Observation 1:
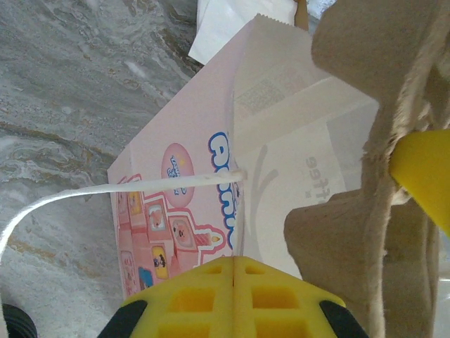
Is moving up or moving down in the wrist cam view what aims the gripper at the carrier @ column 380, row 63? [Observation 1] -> up
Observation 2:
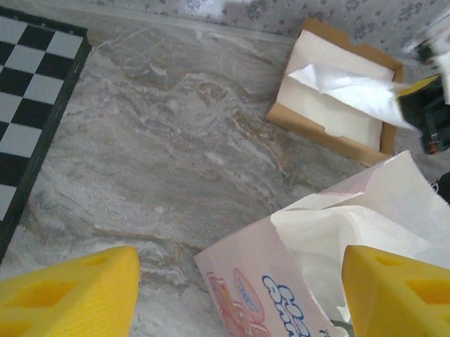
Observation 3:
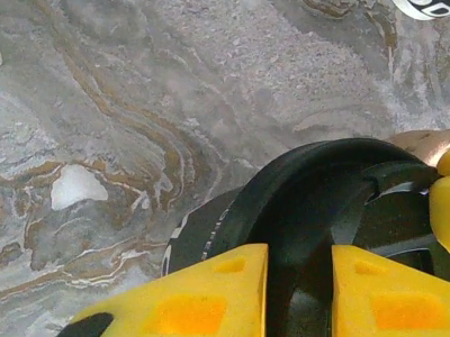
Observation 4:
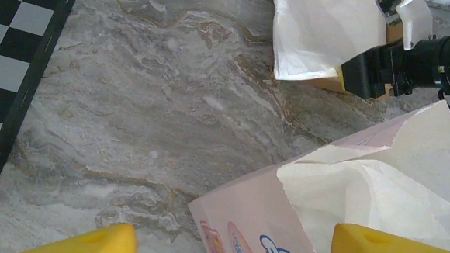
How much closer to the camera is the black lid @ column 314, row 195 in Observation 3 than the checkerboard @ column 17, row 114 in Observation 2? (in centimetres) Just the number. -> 30.5
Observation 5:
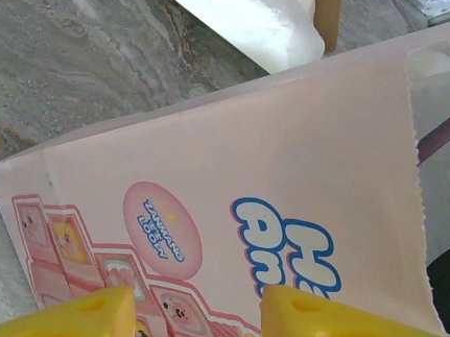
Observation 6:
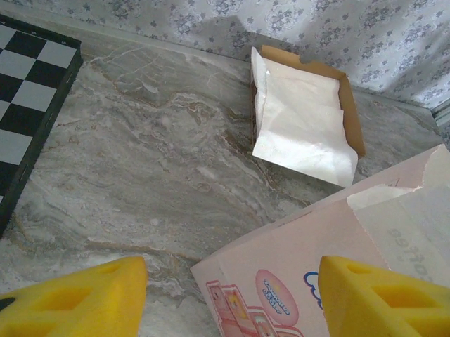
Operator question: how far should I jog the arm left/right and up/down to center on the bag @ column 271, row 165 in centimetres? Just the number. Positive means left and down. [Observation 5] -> [-2.2, -1.5]
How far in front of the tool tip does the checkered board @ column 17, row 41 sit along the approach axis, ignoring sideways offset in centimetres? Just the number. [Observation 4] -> 30.9
